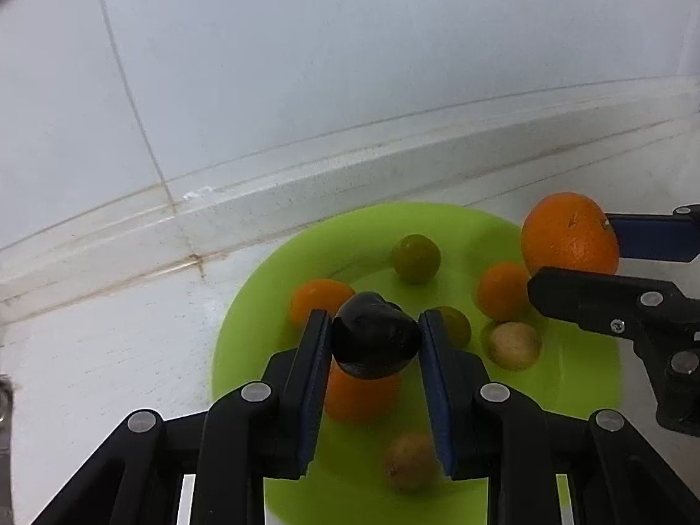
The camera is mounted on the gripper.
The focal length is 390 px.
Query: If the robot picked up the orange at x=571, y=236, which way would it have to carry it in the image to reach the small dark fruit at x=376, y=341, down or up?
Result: down
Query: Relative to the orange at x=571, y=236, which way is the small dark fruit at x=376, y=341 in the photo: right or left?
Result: left
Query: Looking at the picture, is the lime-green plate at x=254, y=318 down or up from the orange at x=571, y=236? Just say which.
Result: down
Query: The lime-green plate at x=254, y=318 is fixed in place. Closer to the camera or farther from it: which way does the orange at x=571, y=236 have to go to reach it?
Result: farther
